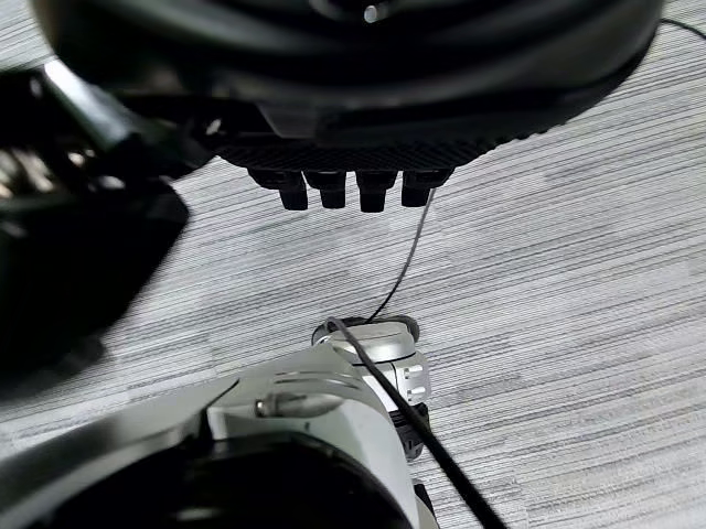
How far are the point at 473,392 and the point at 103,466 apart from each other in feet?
2.12

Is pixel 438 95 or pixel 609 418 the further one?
pixel 609 418

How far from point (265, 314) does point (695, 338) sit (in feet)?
2.73

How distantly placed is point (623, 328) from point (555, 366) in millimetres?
147

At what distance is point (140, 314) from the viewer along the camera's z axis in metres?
0.70

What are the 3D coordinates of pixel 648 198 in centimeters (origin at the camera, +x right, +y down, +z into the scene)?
(56.9, -14.6, 63.5)

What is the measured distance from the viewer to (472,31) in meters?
0.04

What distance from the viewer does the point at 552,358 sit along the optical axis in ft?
2.10

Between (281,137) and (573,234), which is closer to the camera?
(281,137)

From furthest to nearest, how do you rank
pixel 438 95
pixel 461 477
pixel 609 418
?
pixel 609 418 → pixel 461 477 → pixel 438 95

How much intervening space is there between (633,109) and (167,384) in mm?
1079

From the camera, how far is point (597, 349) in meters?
0.63

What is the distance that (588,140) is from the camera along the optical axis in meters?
0.65

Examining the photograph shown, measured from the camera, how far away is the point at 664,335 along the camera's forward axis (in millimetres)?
627

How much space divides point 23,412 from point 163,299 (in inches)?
15.84

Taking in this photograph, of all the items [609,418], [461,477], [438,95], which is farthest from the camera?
[609,418]

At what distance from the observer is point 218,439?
125 mm

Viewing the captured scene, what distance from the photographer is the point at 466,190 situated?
65.6cm

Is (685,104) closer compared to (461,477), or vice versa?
(461,477)

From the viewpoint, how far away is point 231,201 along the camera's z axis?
70.1 cm

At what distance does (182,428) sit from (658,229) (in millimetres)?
837

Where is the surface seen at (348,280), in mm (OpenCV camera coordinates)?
(-6, 10, 668)

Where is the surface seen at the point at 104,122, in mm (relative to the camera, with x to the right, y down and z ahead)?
(-61, -38, 83)
